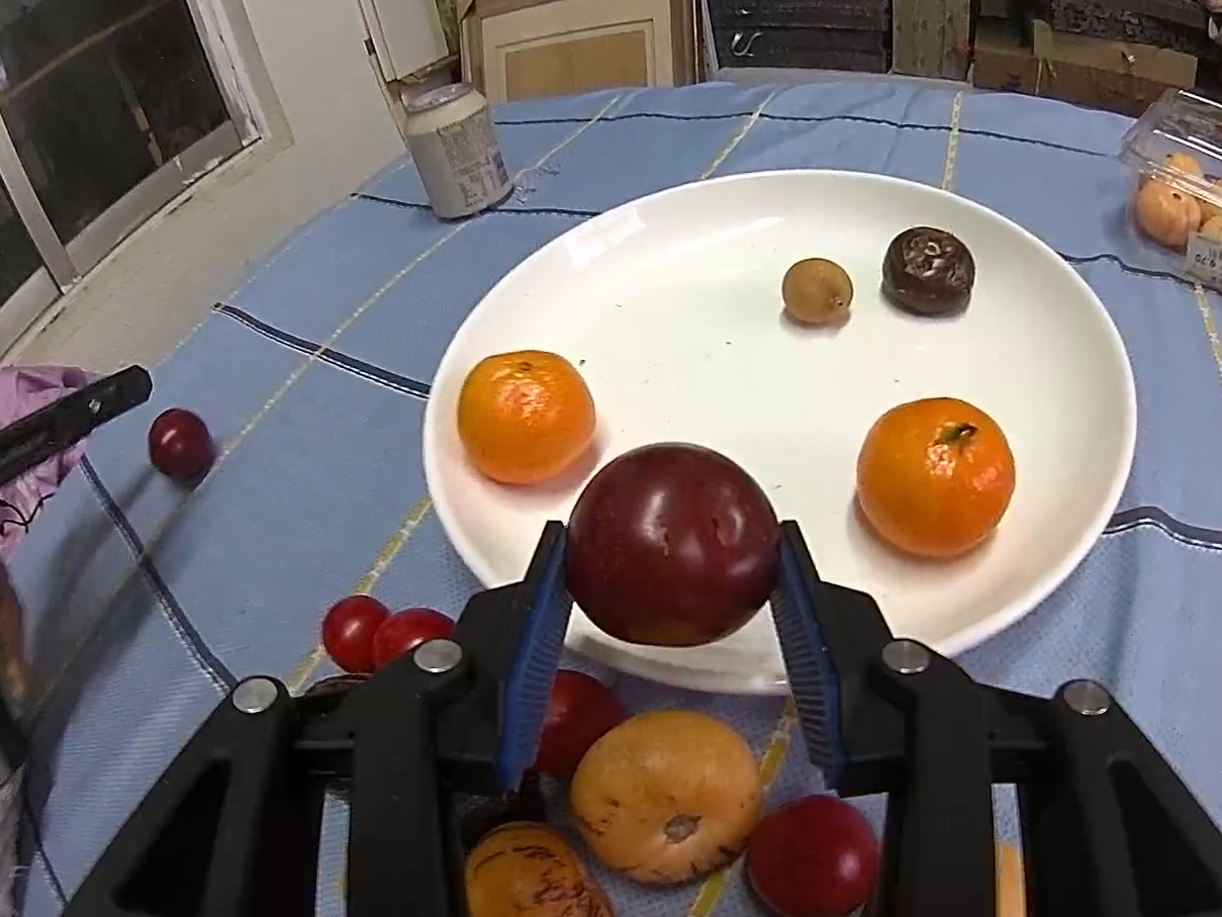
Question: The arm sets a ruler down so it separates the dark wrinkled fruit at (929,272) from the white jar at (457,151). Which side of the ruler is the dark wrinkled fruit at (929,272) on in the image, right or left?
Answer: right

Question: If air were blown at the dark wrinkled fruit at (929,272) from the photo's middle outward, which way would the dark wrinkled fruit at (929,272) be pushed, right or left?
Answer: right

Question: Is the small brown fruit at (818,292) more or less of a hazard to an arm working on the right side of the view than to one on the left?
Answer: more

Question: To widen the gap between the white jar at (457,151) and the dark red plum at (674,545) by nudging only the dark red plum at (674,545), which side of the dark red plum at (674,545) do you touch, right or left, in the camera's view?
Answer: left

